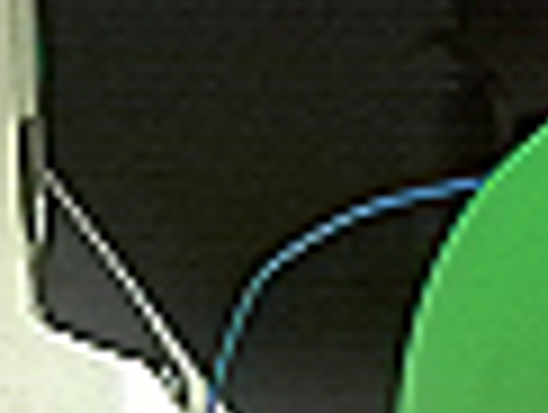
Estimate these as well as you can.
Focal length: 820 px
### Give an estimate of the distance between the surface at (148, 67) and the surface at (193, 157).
about 5.1cm

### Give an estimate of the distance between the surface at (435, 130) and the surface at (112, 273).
about 17.7cm

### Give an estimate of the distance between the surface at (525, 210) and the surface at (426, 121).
about 28.2cm

